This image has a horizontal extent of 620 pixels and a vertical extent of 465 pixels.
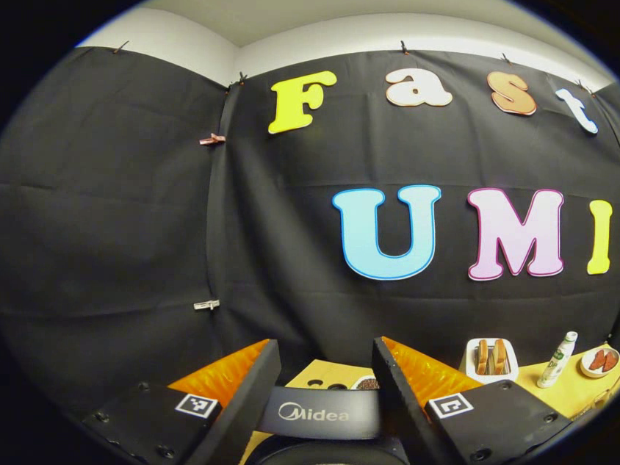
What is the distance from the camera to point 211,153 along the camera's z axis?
0.886 meters

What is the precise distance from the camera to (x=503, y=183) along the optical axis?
1.681ft

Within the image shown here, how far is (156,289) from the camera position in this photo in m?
0.640

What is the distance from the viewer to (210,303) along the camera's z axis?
0.802m

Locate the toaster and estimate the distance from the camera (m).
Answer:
(491, 360), 0.329 m

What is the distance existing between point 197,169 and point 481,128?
103.6 centimetres

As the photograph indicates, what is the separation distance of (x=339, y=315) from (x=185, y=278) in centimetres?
55.9

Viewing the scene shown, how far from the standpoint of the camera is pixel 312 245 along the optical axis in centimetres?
75.9

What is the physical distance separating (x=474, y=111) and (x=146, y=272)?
4.054ft

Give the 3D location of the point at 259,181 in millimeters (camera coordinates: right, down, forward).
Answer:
(-185, -213, 827)

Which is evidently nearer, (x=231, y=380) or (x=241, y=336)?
(x=231, y=380)

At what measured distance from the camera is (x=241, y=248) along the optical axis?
854mm

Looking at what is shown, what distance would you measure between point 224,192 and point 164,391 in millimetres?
904

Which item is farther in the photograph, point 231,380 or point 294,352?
point 294,352

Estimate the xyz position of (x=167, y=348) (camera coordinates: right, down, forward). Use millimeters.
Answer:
(-509, 448, 616)

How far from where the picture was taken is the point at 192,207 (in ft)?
2.657

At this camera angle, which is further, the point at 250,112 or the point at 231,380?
the point at 250,112

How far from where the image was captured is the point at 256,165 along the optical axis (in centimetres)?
84.1
